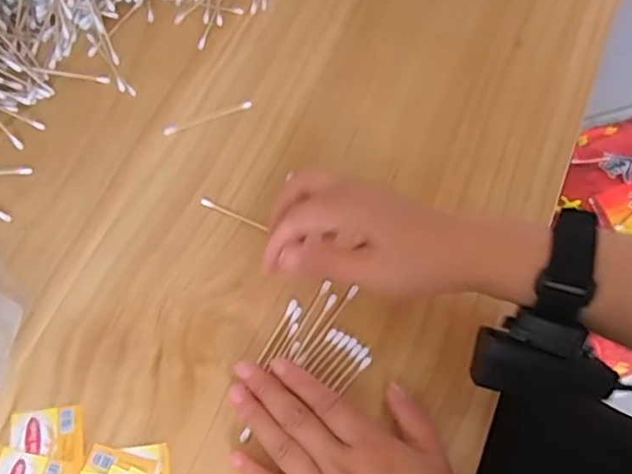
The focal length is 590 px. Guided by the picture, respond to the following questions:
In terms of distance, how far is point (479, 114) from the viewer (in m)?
0.482

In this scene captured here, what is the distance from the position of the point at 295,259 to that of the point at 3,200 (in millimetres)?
223

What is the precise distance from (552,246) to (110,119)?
1.069ft

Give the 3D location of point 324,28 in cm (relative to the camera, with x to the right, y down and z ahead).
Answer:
(0.7, -17.3, 50.6)

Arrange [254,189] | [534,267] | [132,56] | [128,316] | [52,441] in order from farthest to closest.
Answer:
1. [132,56]
2. [254,189]
3. [128,316]
4. [52,441]
5. [534,267]

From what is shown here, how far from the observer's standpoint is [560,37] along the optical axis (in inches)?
20.72

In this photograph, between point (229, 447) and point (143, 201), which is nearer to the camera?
point (229, 447)

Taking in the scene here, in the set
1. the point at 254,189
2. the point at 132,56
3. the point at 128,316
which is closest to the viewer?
the point at 128,316

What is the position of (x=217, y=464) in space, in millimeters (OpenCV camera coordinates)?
(-60, 138, 352)

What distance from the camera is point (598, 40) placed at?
524 mm

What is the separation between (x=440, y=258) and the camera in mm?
323

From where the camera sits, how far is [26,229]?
0.409 m

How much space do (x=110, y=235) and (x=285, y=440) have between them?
0.187 m

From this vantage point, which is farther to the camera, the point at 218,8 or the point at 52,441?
the point at 218,8

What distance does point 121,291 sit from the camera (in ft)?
1.290

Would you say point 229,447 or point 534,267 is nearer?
point 534,267

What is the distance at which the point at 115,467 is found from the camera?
1.131ft

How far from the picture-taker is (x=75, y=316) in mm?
385

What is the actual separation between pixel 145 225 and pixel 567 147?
0.324m

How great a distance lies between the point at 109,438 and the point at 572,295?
27.8 cm

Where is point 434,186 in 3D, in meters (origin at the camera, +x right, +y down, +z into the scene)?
(0.087, -0.037, 0.448)

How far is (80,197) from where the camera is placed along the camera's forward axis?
1.386 ft

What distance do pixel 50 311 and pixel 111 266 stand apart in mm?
49
